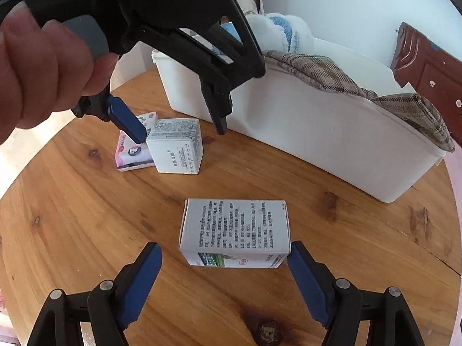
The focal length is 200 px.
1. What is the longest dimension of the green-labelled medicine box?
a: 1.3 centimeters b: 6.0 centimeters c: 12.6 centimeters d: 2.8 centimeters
b
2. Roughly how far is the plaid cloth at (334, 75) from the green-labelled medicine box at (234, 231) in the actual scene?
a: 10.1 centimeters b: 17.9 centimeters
a
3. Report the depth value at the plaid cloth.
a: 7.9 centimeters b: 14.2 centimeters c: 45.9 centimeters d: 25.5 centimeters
a
